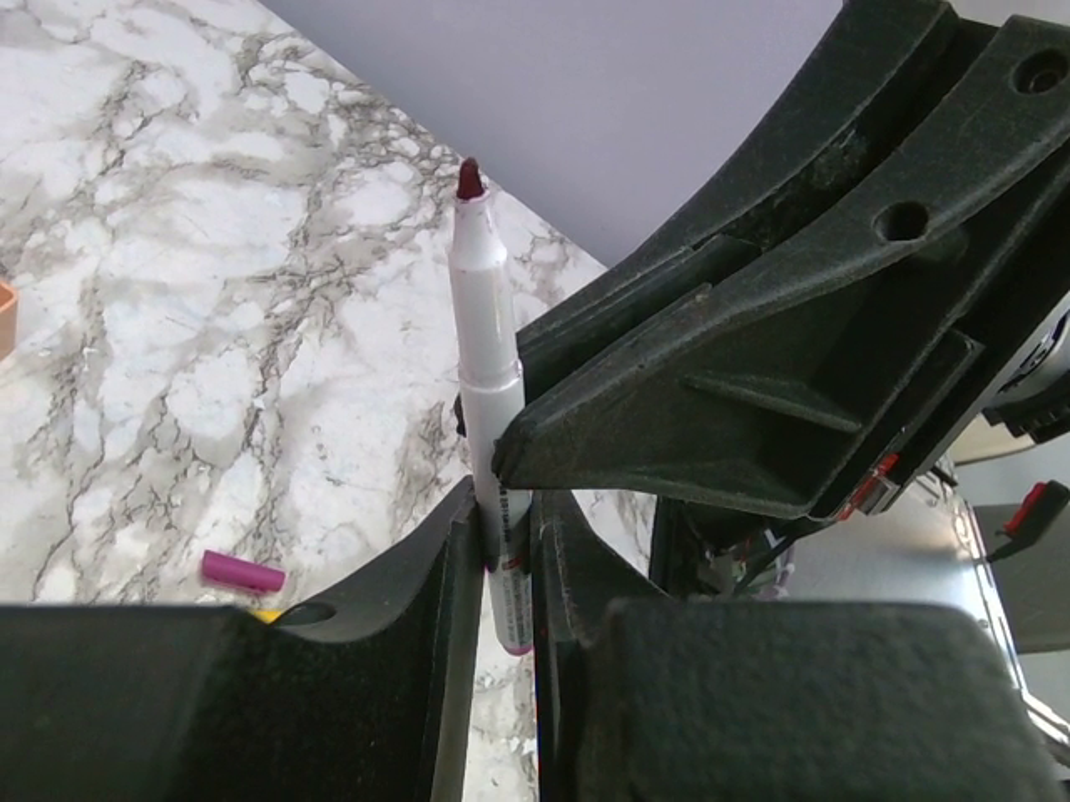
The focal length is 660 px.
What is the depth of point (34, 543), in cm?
29.5
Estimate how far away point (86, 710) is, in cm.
3.1
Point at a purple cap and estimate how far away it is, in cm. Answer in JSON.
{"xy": [243, 573], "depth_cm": 33.2}
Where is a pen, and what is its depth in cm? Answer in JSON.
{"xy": [475, 301], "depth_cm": 9.7}
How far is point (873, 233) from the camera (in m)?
0.112
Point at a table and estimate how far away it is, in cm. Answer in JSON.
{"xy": [168, 335], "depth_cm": 38.3}
